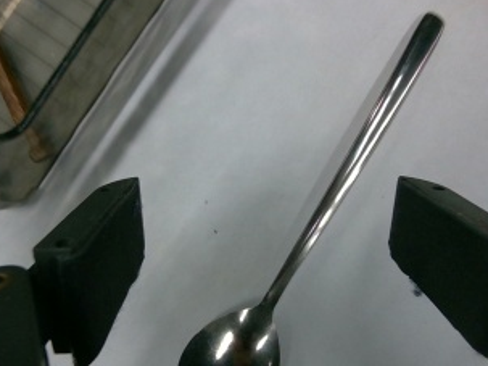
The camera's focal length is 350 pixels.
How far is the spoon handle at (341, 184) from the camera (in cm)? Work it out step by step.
True size ≈ 13.2 cm
Endpoints: (272, 307), (437, 17)
Size in the image = √((437 − 272)² + (307 − 17)²) = 334 px
Distance = focal length × true size / size in the image = 350 × 13.2 / 334 = 13.8 cm
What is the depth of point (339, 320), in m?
0.138
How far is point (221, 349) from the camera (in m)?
0.139
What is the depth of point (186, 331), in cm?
14.2
